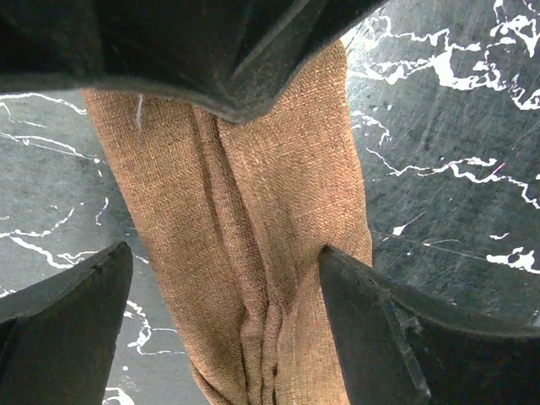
Find the distance between the surface at x=456, y=220 and the camera.
a. 186 mm b. 338 mm
Answer: a
Which of the surface at x=471, y=152 and the surface at x=111, y=169 is the camera farther from?
a. the surface at x=111, y=169 b. the surface at x=471, y=152
Answer: b
I want to know how far the surface at x=42, y=265 is from the surface at x=111, y=169.
a. 60 mm b. 28 mm c. 129 mm
Answer: a
The surface at x=261, y=152 and the surface at x=416, y=282: which of them is farther from the lens?
a. the surface at x=261, y=152 b. the surface at x=416, y=282
Answer: b
In terms of depth, which comes first from the camera: the surface at x=42, y=265 or the surface at x=537, y=292?
a. the surface at x=537, y=292 b. the surface at x=42, y=265
Answer: b
How far apart are the surface at x=456, y=220 and the surface at x=471, y=152 in real space, point to point?
a. 16 mm b. 7 mm c. 3 mm d. 33 mm
Answer: d
Estimate, in the real 3D scene, the distance from the surface at x=261, y=152 to the surface at x=416, y=282.
a. 112 mm b. 244 mm c. 51 mm d. 23 mm
Answer: a
